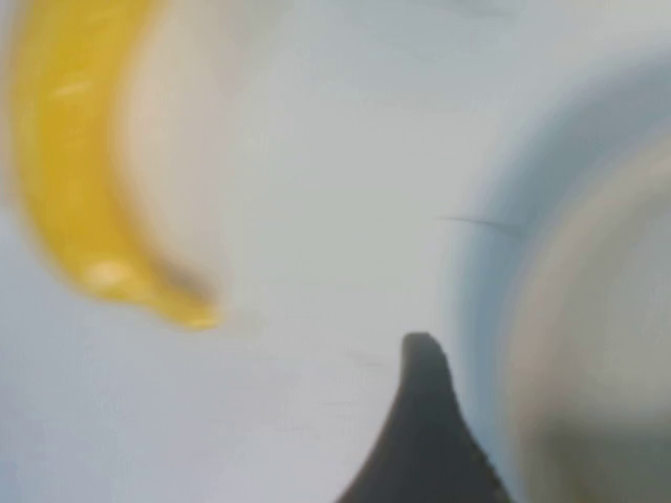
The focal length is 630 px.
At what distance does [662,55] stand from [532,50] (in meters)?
0.040

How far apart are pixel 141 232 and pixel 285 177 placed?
0.065 metres

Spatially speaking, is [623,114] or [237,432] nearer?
[623,114]

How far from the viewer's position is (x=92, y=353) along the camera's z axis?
0.280 m

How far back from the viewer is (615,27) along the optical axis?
0.684ft

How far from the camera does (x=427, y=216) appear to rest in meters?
0.232

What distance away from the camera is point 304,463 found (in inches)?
10.39

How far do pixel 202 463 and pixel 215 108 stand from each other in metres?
0.150

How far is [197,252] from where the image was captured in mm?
259

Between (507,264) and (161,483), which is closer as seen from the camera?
(507,264)

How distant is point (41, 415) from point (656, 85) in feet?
0.929

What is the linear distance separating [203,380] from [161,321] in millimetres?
31

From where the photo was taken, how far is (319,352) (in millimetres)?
252

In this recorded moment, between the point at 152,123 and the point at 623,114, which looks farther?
the point at 152,123

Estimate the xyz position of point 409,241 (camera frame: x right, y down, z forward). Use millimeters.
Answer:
(28, -9, 236)

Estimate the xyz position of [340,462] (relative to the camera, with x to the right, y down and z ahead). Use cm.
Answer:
(0.3, 8.1, 26.0)

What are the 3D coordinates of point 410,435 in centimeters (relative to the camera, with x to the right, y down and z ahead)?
(1.0, 2.1, 8.0)

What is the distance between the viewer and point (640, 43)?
20.7 centimetres

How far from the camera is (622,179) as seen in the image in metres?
0.213

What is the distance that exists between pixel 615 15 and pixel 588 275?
0.281 ft

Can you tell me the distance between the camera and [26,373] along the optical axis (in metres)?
0.292
